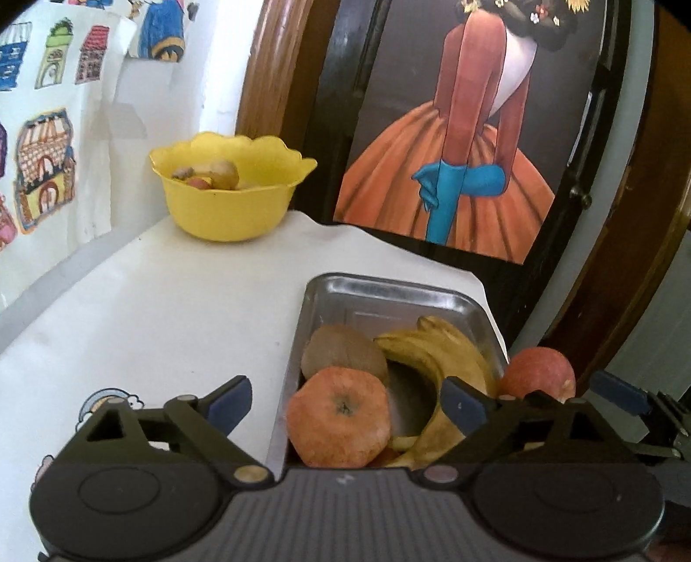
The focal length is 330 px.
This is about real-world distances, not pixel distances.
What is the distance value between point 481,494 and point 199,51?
56.8 centimetres

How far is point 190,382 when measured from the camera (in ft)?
0.721

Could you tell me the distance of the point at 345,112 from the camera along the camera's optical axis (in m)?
0.661

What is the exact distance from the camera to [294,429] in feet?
0.564

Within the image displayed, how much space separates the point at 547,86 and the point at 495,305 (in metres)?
0.712

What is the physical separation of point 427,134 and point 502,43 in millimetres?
335

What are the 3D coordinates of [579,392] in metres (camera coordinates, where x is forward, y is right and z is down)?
(0.670, 0.636, 0.289)

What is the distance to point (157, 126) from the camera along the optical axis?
1.168 ft

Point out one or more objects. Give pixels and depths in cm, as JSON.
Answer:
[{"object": "scalloped yellow plastic bowl", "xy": [231, 208], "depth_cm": 34.5}, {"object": "brown kiwi", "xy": [344, 351], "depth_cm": 22.9}, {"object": "orange-red apple", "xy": [339, 417], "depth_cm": 16.8}, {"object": "white-covered bench", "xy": [170, 313], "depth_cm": 27.5}, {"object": "orange-dress poster", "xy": [449, 182], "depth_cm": 76.6}, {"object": "rectangular steel tray", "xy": [388, 289], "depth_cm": 37.7}]

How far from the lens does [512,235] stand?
0.859 meters

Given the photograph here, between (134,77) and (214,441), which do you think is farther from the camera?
(134,77)

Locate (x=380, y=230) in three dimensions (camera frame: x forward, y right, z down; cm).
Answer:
(83.1, 9.1, -13.0)

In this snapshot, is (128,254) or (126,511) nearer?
(126,511)

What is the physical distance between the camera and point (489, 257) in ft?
2.942

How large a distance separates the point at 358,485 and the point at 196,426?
0.044m

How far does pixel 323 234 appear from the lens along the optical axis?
19.39 inches

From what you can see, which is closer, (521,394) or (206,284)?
(521,394)

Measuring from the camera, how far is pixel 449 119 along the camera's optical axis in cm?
68.0
